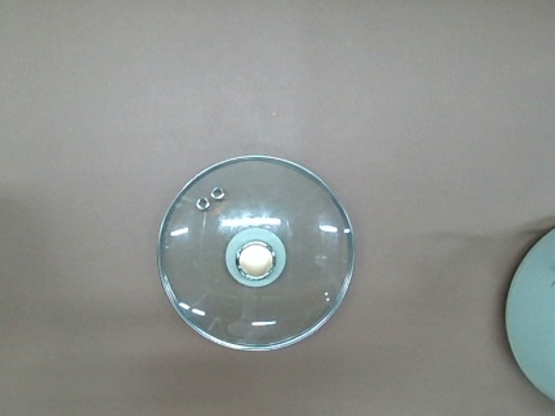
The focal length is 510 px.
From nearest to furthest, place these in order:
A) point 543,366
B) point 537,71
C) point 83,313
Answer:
point 543,366 < point 83,313 < point 537,71

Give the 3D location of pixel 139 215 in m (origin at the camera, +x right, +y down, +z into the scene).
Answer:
(-0.171, 0.009, 0.615)

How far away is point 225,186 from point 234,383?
0.823 ft

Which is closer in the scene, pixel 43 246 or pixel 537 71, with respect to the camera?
pixel 43 246

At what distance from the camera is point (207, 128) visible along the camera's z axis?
619 mm

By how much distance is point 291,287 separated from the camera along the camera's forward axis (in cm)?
63.4

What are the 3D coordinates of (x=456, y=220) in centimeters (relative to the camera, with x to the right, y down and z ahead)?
(22.1, 1.6, 65.0)

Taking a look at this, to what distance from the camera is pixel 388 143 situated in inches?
25.16

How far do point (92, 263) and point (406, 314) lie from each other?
1.312 ft

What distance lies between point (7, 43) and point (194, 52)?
0.225 meters

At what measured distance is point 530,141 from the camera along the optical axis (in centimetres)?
65.4

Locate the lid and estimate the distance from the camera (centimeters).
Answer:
(257, 253), 60.7 centimeters

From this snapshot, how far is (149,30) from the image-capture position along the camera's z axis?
60.9cm

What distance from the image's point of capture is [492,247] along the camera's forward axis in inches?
25.77

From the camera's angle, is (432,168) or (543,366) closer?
(543,366)

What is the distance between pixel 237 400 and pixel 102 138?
0.370m

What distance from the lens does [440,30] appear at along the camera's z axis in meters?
0.640

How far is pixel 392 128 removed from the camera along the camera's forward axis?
639 millimetres
